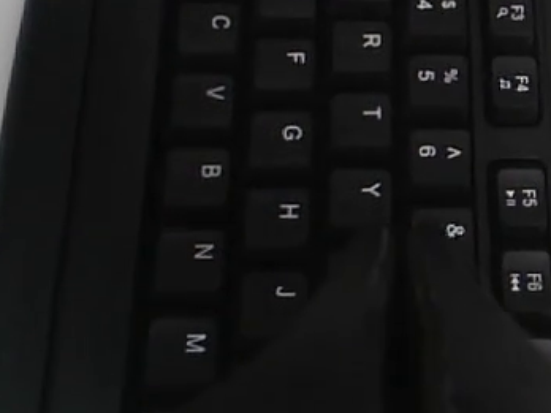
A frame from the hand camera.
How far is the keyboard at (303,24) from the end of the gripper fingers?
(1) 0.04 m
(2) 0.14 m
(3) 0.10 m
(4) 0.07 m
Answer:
(3)
